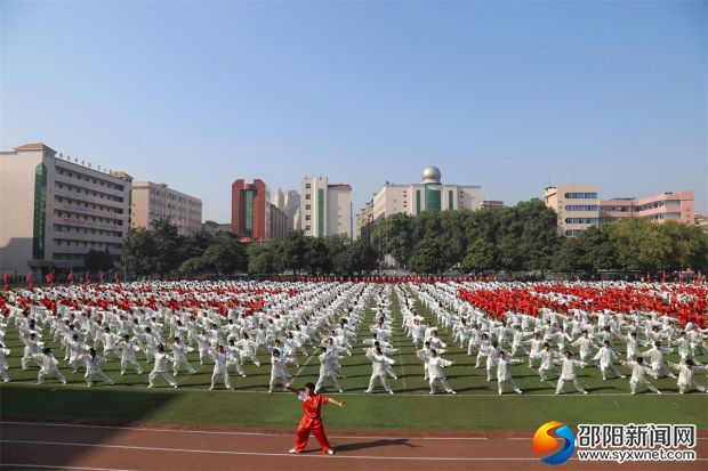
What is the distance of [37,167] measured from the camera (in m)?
63.1

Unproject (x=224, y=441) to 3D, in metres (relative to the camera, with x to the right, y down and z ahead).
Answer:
(-2.43, 3.87, 9.80)

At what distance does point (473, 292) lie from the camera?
33.0 m

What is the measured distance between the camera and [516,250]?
62156mm

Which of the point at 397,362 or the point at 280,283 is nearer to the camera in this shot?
the point at 397,362

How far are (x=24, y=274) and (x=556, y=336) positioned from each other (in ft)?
210

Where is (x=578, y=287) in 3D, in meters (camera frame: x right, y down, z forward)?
(15.93, 3.73, 37.12)

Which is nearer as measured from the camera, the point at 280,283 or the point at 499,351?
the point at 499,351

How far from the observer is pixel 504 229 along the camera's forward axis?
236ft

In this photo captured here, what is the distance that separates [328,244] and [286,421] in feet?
195

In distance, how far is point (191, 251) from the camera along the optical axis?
72.1 meters

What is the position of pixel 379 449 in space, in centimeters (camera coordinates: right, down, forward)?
(46, 384, 935)

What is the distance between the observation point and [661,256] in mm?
54875

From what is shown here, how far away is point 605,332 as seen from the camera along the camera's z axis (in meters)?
17.4

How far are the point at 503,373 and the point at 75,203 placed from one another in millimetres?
71432

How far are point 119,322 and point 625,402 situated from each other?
17.0 meters

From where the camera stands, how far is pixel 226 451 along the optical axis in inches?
369

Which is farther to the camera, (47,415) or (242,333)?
(242,333)

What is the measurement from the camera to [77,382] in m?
14.0

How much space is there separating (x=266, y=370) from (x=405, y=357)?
4.67m

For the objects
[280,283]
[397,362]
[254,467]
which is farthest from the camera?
[280,283]

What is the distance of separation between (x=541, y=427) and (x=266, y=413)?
5.68m

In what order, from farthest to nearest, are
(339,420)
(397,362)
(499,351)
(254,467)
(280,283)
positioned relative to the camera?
(280,283), (397,362), (499,351), (339,420), (254,467)
